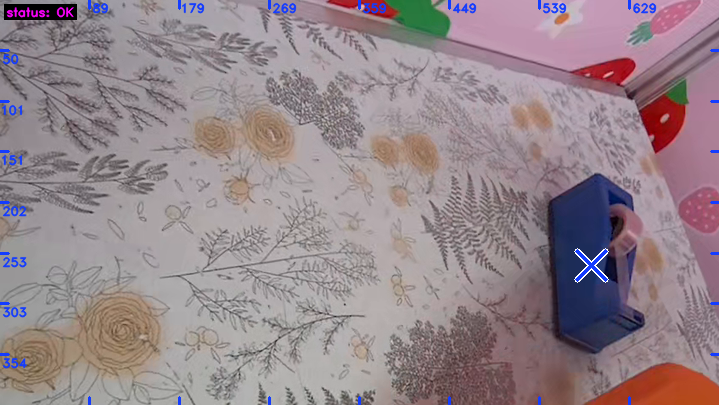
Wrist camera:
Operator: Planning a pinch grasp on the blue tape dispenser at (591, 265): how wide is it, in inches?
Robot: Around 3.1 inches
